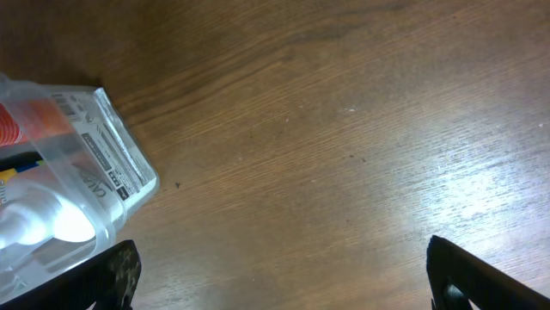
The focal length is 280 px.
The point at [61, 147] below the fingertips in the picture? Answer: no
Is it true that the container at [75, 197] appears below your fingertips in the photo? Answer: no
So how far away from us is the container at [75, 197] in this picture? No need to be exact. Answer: 17 centimeters
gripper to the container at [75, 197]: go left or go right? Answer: left
